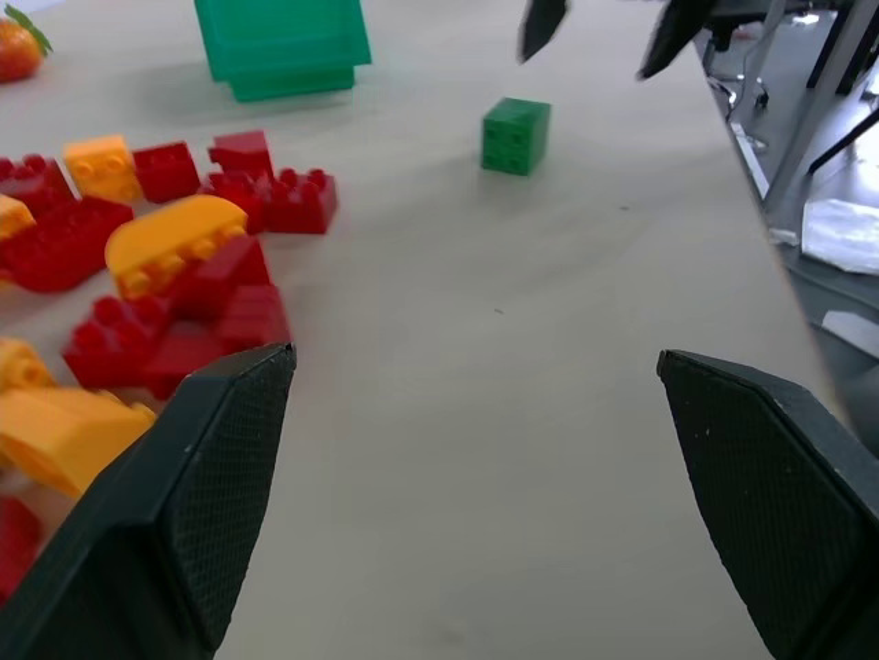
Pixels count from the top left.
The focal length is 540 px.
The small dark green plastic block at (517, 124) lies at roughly 30.4 centimetres from the camera.
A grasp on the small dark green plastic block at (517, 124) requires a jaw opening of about 3.9 centimetres.
